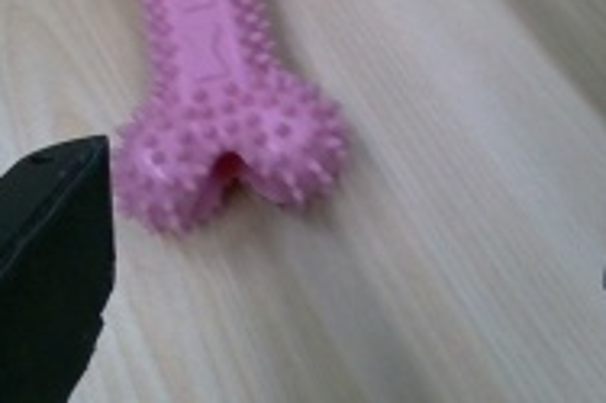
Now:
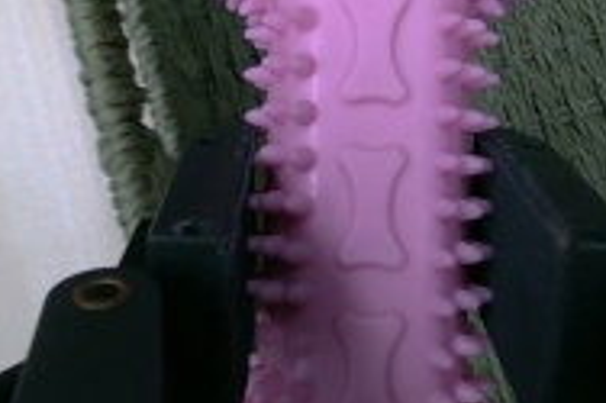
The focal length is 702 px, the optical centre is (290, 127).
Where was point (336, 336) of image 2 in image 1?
moved
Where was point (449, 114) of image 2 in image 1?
moved
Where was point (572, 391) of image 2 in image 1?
on the gripper
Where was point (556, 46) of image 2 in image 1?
out of view
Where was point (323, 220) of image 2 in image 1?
moved
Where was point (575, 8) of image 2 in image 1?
out of view
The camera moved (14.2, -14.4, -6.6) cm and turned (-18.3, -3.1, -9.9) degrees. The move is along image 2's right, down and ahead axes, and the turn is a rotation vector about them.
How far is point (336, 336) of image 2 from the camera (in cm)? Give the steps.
In image 1: it moved, so can't triangulate
Estimated depth ≈ 7.5 cm
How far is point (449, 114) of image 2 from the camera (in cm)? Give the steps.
In image 1: it moved, so can't triangulate
Estimated depth ≈ 7.8 cm
